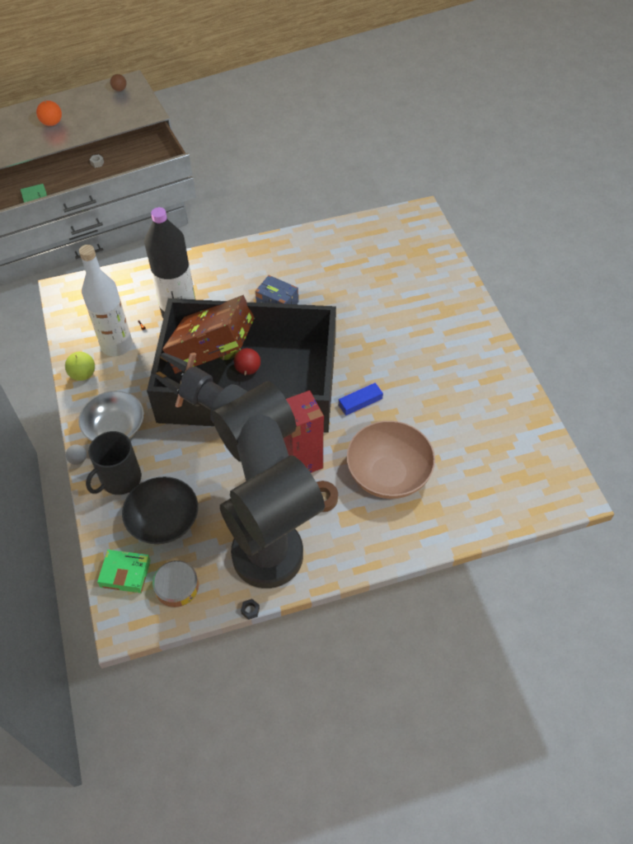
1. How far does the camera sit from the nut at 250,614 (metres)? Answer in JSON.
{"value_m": 1.57}
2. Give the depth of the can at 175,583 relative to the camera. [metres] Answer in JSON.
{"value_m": 1.59}
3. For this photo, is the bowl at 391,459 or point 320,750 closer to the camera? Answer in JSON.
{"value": "bowl at 391,459"}
